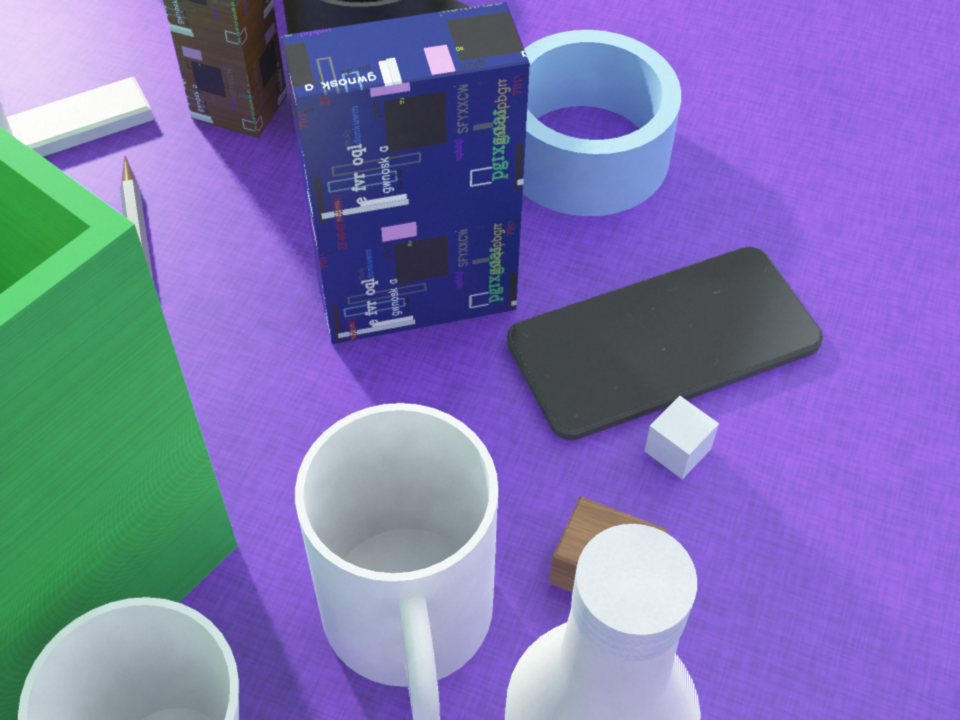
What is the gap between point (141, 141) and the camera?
720 mm

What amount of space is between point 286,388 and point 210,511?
4.06 inches

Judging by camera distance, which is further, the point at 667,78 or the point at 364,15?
the point at 667,78

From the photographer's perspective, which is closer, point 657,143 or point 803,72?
point 657,143

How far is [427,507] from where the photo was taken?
1.824 feet

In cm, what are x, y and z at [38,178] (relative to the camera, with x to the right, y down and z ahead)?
(-14.1, -5.8, 40.4)

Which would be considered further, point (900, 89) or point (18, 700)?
point (900, 89)

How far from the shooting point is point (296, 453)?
1.975 ft

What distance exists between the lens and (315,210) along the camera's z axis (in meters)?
0.556

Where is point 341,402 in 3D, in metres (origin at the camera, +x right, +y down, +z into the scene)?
(-0.068, 0.021, 0.619)

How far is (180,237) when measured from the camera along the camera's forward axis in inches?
26.73

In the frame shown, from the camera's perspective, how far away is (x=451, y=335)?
64.3cm

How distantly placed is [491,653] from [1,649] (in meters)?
0.199

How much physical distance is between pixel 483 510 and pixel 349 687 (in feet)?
0.326

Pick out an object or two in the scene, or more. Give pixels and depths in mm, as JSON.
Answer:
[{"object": "mug", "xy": [401, 521], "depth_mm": 569}, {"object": "box", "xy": [412, 166], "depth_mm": 549}]

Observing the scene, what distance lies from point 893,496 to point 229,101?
1.341ft

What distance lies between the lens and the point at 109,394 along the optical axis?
1.418 ft

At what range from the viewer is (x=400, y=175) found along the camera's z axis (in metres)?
0.551
